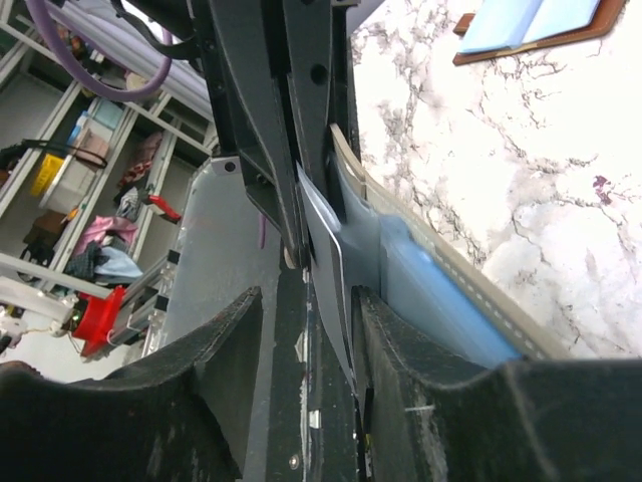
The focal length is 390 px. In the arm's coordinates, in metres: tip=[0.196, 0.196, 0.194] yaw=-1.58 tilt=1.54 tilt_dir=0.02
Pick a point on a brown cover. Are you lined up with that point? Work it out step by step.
Brown cover: pixel (605, 22)
Where the gripper would land if it went straight down: (321, 301)
Gap right in the picture ≈ 0.158 m
Gap up in the picture ≈ 0.250 m
Picture right, in the arm's axes = (cos(yaw), sin(yaw)) = (cos(-1.58), sin(-1.58)) = (-0.009, -1.000)
Picture up, in the arm's axes = (-sin(yaw), cos(yaw)) = (1.000, -0.009)
Move = gap right * picture right + gap up * picture up = 0.158 * (-0.009, -1.000) + 0.250 * (1.000, -0.009) = (0.249, -0.160) m
New position = tip + move = (0.196, 0.196) + (0.249, -0.160) = (0.445, 0.036) m
Length of the move = sqrt(0.249^2 + (-0.160)^2) = 0.296 m
Lined up (within 0.02 m)? 0.296 >= 0.02, so no
